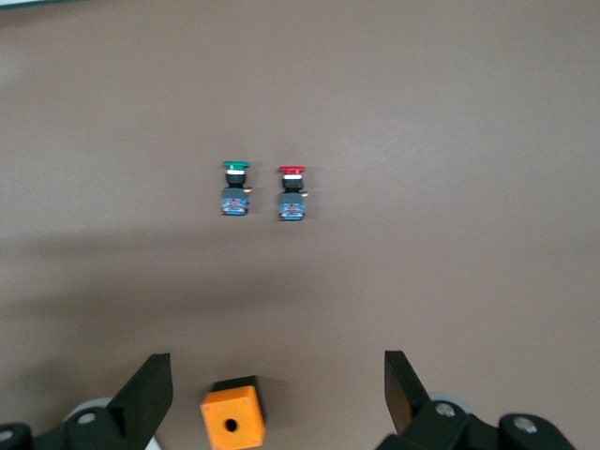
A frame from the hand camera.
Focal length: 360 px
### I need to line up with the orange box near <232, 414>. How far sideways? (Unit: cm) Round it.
Around 9 cm to the left.

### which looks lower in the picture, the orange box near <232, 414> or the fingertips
In the picture, the orange box near <232, 414> appears lower than the fingertips.

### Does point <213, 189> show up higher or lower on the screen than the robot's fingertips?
In the camera image, point <213, 189> appears higher than the robot's fingertips.

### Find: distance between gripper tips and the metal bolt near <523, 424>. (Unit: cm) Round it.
Around 10 cm to the metal bolt near <523, 424>.

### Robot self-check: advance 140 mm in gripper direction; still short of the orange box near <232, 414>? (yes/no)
Yes

